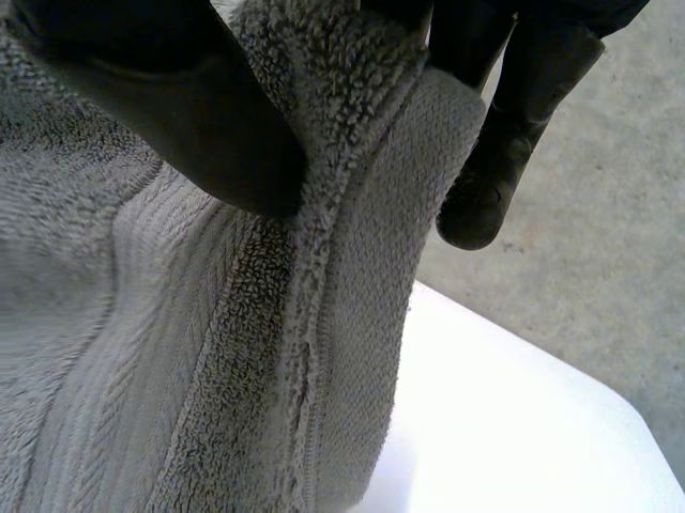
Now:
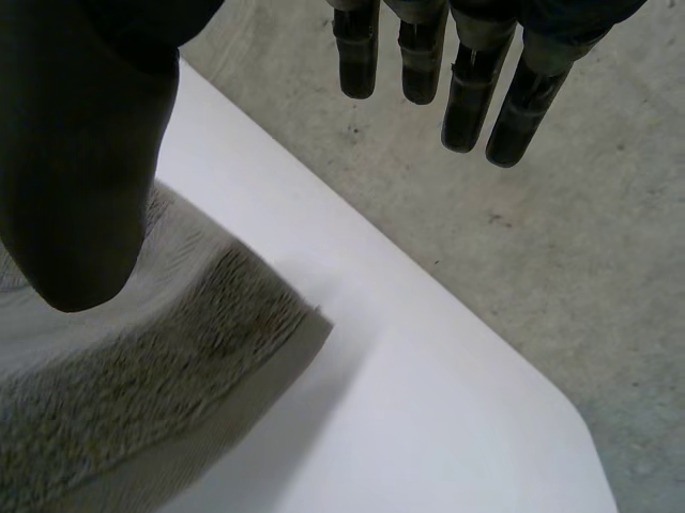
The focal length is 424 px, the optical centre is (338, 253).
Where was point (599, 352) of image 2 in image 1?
[634, 344]
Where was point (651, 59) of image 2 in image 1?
[601, 94]
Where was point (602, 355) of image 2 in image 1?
[636, 347]
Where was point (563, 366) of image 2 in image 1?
[604, 363]
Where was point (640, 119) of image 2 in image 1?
[607, 141]
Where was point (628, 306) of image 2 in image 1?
[647, 298]
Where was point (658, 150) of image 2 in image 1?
[630, 162]
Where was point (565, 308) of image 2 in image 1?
[591, 311]
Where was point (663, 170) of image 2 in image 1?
[639, 178]
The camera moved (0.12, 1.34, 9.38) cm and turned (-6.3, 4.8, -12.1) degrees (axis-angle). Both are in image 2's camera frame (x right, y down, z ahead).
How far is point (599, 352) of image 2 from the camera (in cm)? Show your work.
In image 1: (634, 344)
Lens distortion: small
Without the rotation = (634, 344) rotated by (6.3, -4.8, 12.1) degrees = (559, 345)
Shift in x = 559 - 599 = -40 px
Pixels from centre = 559 - 338 = 221 px
Depth = (focal length × move right - pixels from centre × move ahead) / shift = (424 × 0.12 - 221 × 9.38) / (-40) = (50.88 - 2072.98) / (-40) = -2022.1 / (-40) = 50.6 cm
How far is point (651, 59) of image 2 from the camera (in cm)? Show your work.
In image 1: (601, 94)
Lens distortion: small
Without the rotation = (601, 94) rotated by (6.3, -4.8, 12.1) degrees = (595, 104)
Shift in x = 595 - 651 = -56 px
Pixels from centre = 595 - 338 = 257 px
Depth = (focal length × move right - pixels from centre × move ahead) / shift = (424 × 0.12 - 257 × 9.38) / (-56) = (50.88 - 2410.66) / (-56) = -2359.78 / (-56) = 42.1 cm
